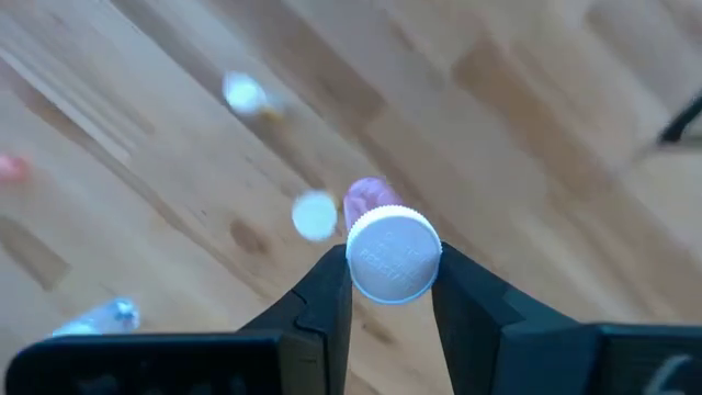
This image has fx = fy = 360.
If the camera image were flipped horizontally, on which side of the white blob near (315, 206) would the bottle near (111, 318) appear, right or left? right
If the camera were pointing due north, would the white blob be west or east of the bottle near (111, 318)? east
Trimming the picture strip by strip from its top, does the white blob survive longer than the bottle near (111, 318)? no
